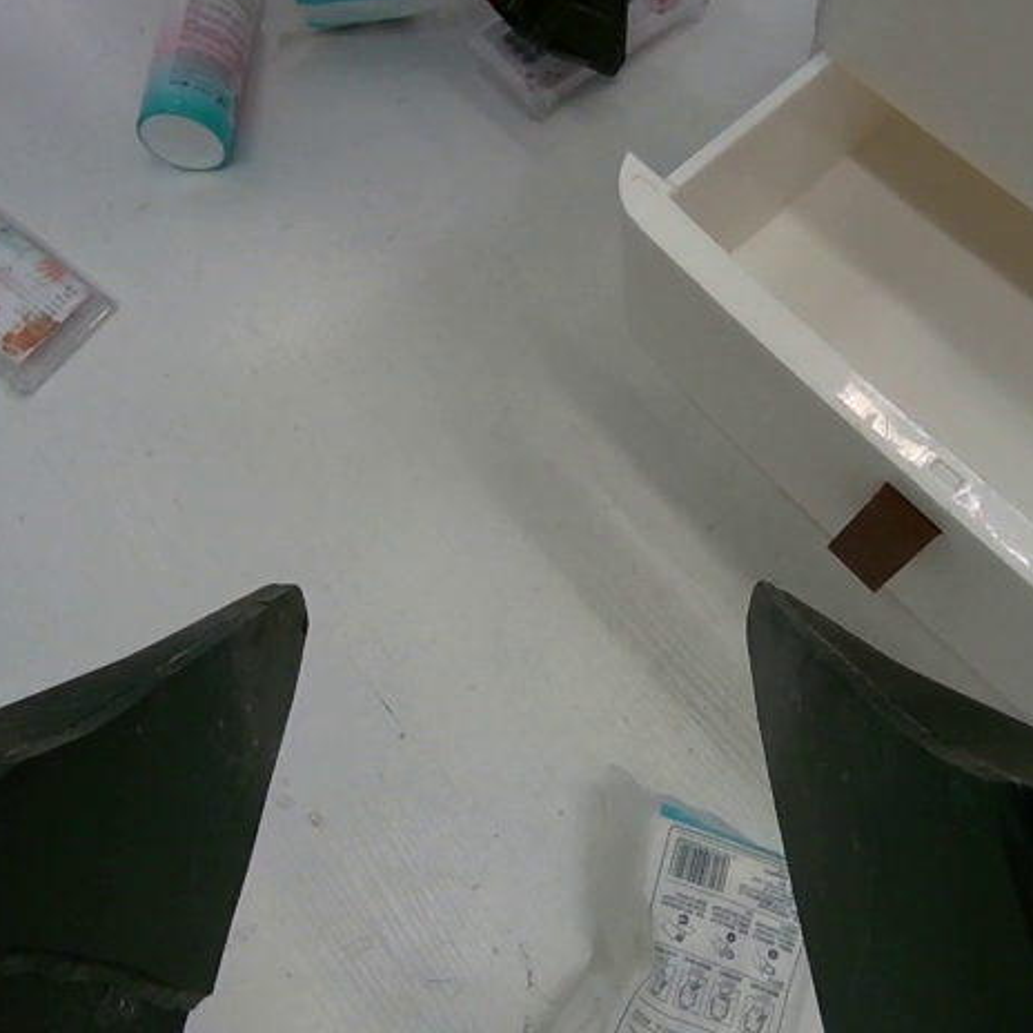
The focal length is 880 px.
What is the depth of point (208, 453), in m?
0.41
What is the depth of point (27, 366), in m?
0.42
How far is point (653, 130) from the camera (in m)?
0.45
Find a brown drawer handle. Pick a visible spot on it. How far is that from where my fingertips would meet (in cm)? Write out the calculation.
Where the fingertips would meet: pixel (524, 609), depth ≈ 14.9 cm
Brown drawer handle: pixel (889, 530), depth ≈ 24.7 cm
Ahead = object depth − fingertip depth = 24.7 − 14.9 = 9.8 cm
Right of the fingertips ≈ 9.9 cm
Down from the fingertips ≈ -1.1 cm
Straight-line distance = √(ahead² + right² + down²) = √(9.8² + 9.9² + (-1.1)²) = 14.0 cm
